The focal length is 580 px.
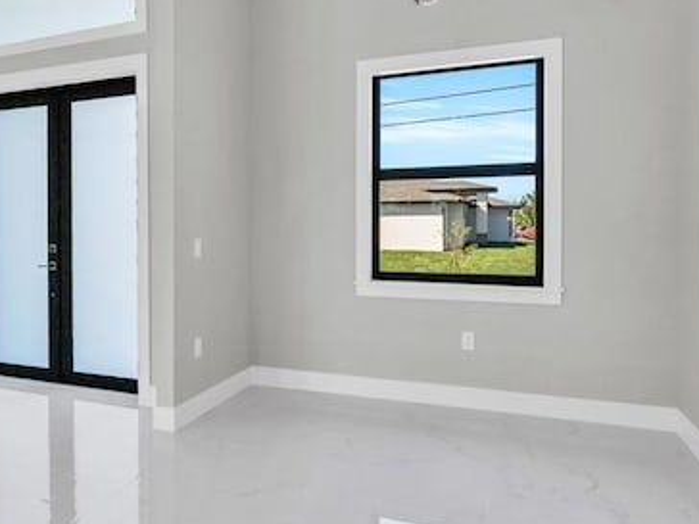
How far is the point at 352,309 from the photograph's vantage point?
4.21 m

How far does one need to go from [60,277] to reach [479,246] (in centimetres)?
309

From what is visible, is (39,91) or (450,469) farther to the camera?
(39,91)

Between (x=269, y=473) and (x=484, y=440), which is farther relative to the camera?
(x=484, y=440)

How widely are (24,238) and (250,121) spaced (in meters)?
2.06

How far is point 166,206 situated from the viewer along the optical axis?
337 cm

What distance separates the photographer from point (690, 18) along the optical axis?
349 centimetres

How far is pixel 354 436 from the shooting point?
11.3ft

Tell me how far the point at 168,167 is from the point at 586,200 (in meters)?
2.56

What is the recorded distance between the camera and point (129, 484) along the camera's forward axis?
2.66 m

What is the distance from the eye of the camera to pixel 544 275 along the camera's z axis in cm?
389

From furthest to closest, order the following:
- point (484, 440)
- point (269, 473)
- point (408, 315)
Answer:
point (408, 315), point (484, 440), point (269, 473)

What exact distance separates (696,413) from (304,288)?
241 centimetres

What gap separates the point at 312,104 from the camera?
420cm

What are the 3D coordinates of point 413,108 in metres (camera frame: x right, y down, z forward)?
(0.42, -1.07, 4.09)

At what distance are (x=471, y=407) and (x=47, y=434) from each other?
2689mm

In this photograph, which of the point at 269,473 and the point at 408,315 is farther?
the point at 408,315

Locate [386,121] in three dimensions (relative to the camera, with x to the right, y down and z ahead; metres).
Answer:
(0.24, -0.99, 4.14)

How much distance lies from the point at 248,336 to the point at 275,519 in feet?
6.75

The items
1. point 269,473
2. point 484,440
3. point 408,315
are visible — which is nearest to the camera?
point 269,473

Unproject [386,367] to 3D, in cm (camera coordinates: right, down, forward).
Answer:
(24, 74, 416)

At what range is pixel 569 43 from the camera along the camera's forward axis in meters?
3.76

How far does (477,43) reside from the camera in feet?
12.8
